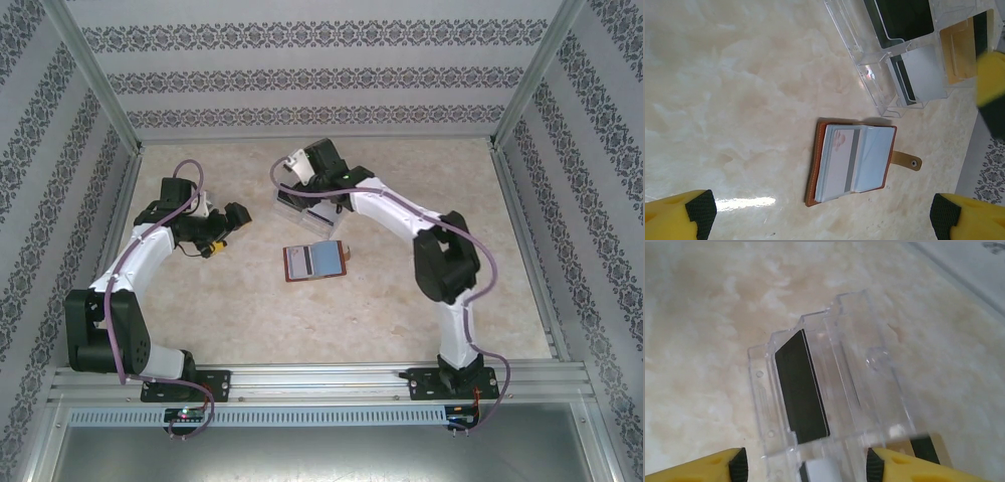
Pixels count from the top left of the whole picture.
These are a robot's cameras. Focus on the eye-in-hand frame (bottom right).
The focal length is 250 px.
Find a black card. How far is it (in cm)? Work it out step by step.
Position in the image: (801, 386)
Edge pixels: (787, 341), (812, 440)
Apparent span = sqrt((812 - 787)**2 + (440 - 341)**2) = 102 px
Actual span ~ 8.6 cm
Distance from the camera = focal length * actual span / apparent span = 250 * 8.6 / 102 = 21.1 cm
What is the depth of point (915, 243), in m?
0.343
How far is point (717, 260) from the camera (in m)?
0.300
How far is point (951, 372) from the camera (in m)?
0.280
